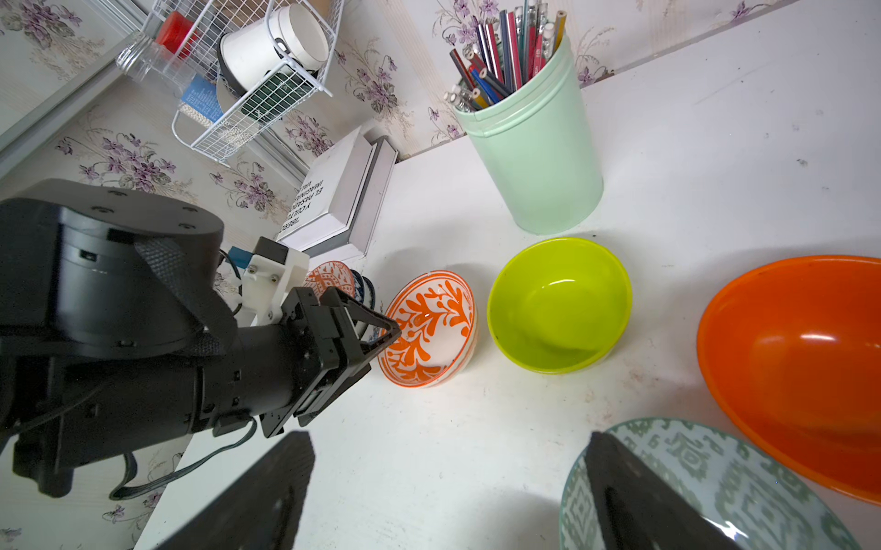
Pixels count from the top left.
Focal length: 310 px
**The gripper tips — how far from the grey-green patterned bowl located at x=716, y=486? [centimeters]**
Approximately 18 centimeters.

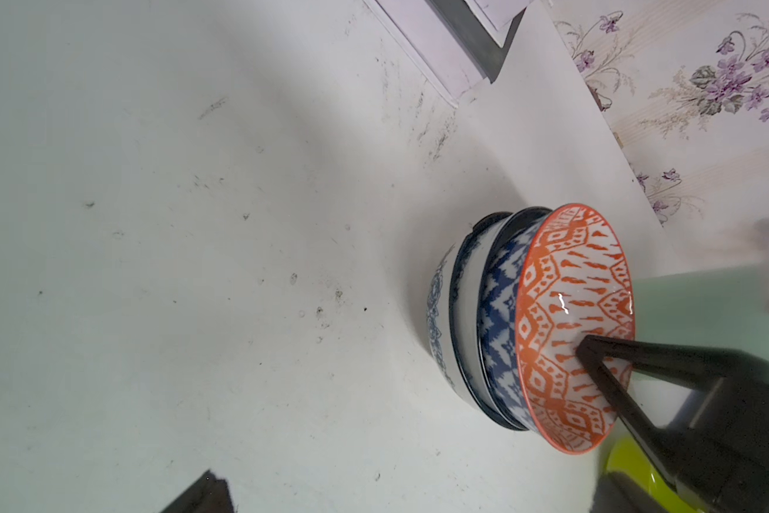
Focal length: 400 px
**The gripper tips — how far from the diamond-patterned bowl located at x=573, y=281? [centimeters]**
Approximately 18 centimeters.

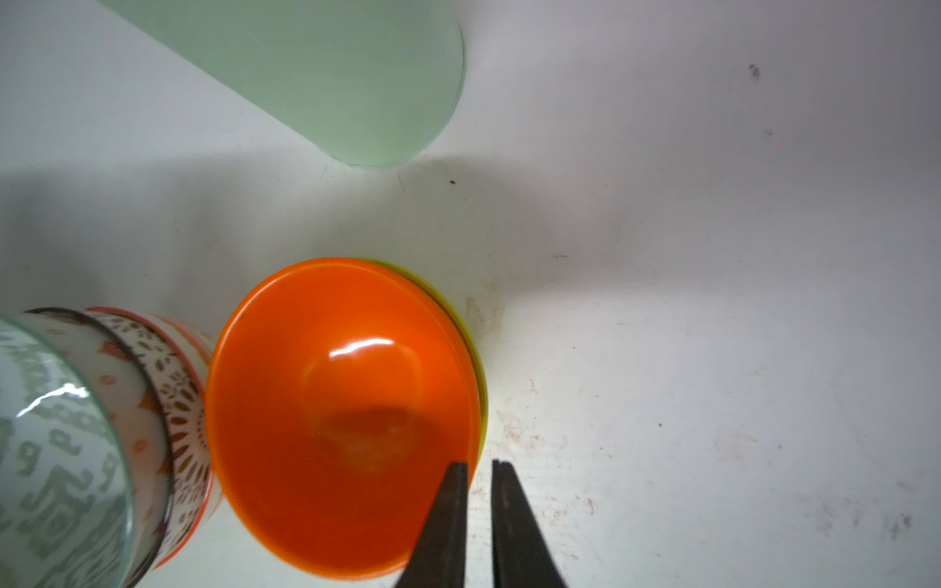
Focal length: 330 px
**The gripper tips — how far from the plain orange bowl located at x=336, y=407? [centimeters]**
Approximately 8 centimeters.

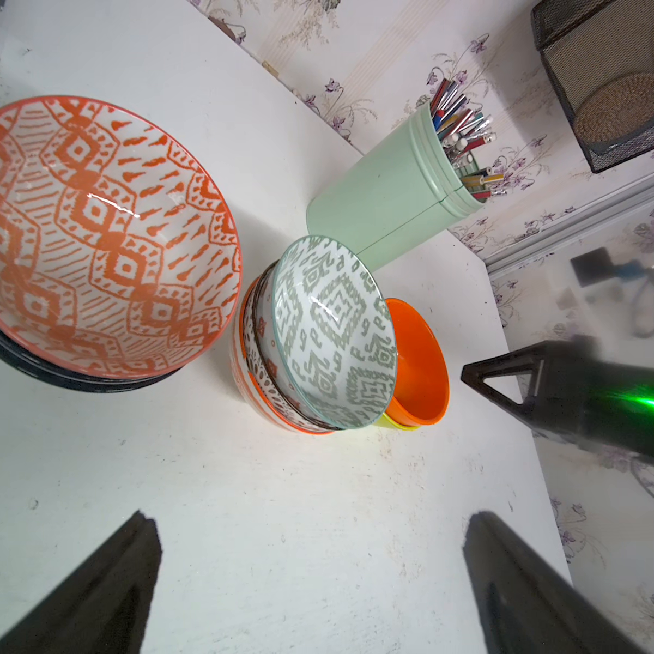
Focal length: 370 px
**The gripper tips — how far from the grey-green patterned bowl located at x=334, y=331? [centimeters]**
Approximately 21 centimeters.

